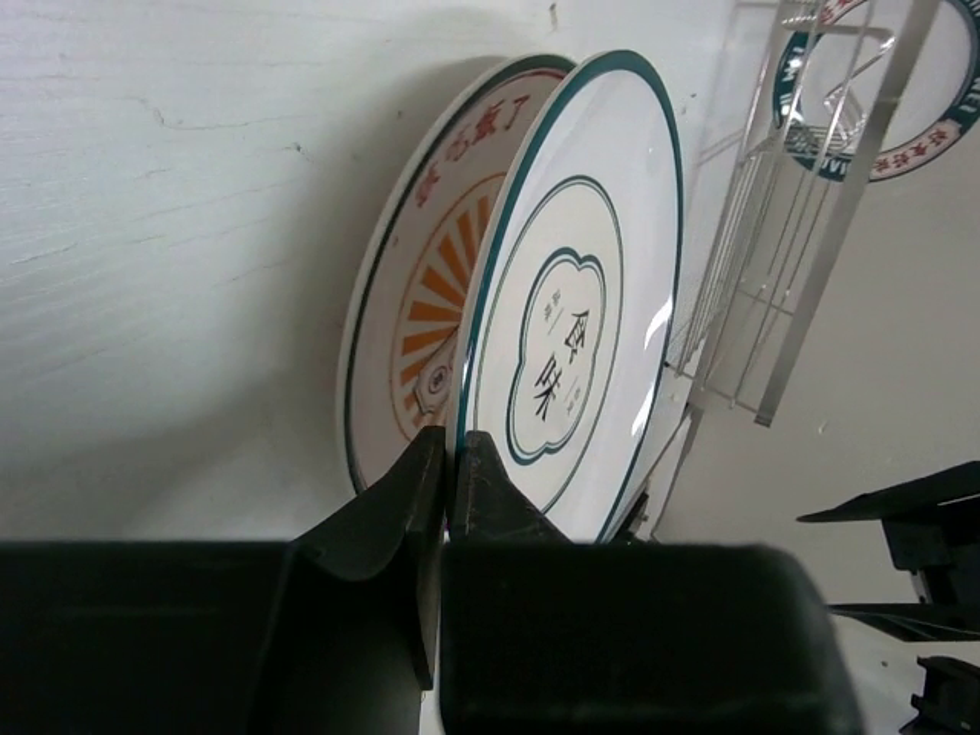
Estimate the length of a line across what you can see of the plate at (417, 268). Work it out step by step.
True size ≈ 12.8 cm
Edge pixels: (352, 479), (505, 62)
Size in pixels = √((505 − 352)² + (479 − 62)²) = 444 px
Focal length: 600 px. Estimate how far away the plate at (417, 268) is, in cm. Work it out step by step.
Depth = focal length × true size / size in pixels = 600 × 12.8 / 444 = 17.3 cm
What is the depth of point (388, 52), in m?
0.15
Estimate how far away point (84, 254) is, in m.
0.11
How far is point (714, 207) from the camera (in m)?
0.56
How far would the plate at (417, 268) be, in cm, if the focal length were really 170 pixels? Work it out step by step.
Depth = focal length × true size / size in pixels = 170 × 12.8 / 444 = 4.9 cm
